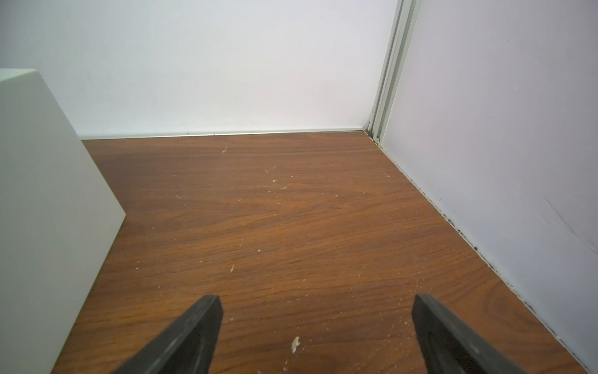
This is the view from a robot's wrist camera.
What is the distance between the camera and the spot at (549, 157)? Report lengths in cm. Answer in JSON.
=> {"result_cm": 21.7}
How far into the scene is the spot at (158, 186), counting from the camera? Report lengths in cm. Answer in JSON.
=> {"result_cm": 31.0}
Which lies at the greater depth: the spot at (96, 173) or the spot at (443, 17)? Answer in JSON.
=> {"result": "spot at (443, 17)"}
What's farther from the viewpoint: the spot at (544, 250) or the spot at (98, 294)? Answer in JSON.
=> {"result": "spot at (544, 250)"}
